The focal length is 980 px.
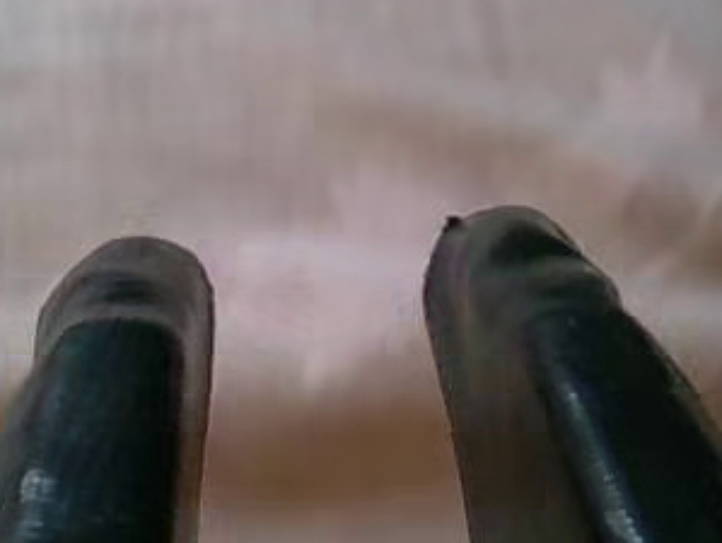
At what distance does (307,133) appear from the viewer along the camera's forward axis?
214 mm

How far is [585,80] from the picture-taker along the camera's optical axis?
0.762 feet

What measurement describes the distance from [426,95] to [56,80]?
0.295 ft

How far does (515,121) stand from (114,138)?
9.1 centimetres

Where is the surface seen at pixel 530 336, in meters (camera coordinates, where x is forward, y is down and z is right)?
(0.073, 0.005, 0.013)

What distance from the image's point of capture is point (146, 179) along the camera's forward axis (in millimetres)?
212

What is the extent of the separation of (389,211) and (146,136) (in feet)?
0.20

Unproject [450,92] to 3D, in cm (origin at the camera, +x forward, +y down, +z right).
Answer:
(22.4, -4.1, 2.0)

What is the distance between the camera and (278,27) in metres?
0.23

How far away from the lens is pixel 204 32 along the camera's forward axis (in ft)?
0.77

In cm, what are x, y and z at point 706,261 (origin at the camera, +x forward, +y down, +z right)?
(20.5, -0.2, 7.2)

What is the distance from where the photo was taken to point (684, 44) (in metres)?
0.24

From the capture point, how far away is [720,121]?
0.23m

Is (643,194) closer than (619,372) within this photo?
No

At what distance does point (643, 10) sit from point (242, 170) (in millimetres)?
112

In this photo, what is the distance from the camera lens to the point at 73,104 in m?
0.23

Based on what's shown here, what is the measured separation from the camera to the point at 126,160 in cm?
21.6

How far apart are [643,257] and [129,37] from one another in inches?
5.20
